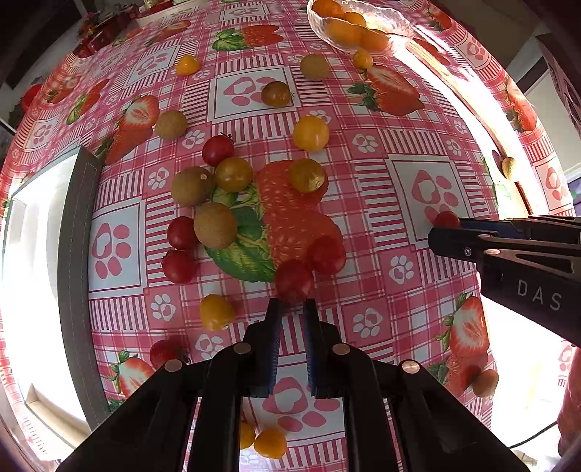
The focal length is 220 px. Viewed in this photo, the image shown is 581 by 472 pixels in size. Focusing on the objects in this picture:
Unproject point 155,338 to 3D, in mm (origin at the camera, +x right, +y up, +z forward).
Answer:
(-85, -56, 111)

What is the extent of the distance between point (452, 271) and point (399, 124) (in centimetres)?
11.9

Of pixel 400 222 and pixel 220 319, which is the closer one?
pixel 220 319

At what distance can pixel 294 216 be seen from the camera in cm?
12.3

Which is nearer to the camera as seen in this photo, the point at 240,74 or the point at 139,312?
the point at 139,312

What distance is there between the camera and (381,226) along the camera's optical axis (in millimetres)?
129

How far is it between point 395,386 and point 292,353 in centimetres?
6.5

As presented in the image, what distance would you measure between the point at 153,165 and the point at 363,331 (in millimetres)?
177

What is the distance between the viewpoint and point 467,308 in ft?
0.391

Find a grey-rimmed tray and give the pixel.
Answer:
(74, 275)

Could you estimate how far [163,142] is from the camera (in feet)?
0.438

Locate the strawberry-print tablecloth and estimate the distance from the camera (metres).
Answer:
[363,203], 0.131 metres

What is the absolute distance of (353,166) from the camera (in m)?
0.135

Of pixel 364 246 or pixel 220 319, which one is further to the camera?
pixel 364 246

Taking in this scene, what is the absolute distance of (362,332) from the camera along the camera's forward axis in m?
0.118

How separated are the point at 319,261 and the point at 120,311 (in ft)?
0.435

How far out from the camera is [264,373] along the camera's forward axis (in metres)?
0.069

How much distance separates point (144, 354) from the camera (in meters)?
0.108

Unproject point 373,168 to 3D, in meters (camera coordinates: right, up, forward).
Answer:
(0.054, 0.053, 0.136)

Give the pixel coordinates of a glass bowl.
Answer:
(397, 25)

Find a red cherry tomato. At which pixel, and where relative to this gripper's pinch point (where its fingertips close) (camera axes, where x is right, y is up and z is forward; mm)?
(293, 280), offset (1, 18, -19)
